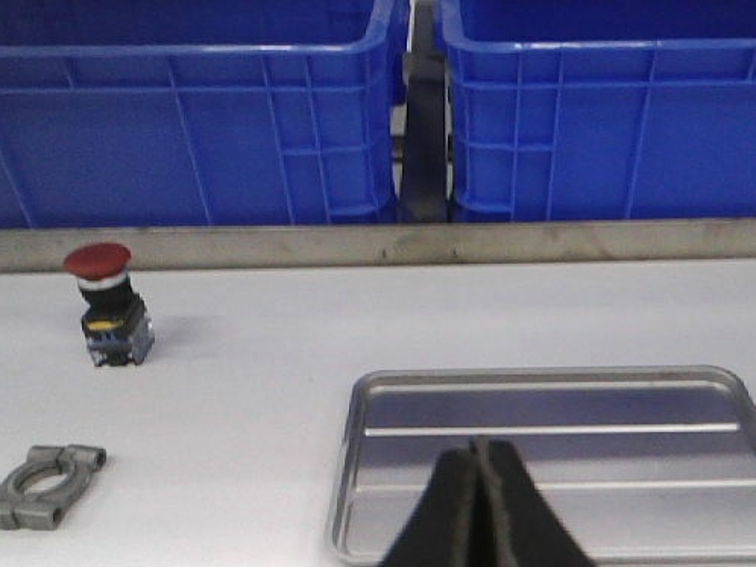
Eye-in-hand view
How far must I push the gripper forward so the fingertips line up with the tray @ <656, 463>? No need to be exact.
25 cm ahead.

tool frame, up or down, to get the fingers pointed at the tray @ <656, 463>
Shift down.

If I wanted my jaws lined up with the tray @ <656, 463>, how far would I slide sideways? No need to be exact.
Maybe 10 cm to the right.

